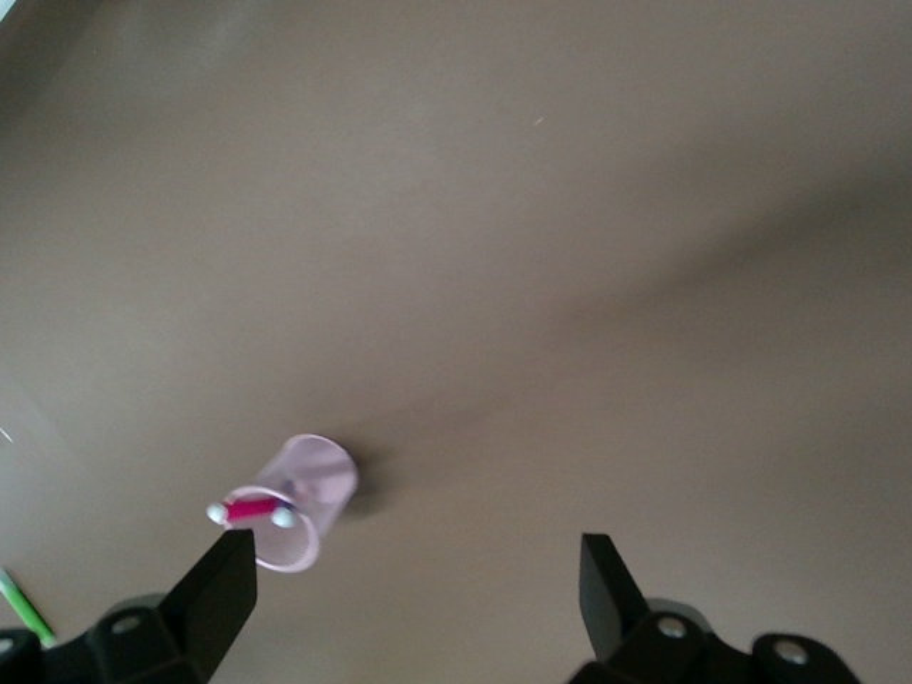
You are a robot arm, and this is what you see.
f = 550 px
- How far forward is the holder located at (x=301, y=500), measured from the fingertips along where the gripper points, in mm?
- 316 mm
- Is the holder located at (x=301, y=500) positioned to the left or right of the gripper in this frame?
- Left
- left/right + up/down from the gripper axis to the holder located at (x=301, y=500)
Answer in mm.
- 127 mm to the left, 117 mm down
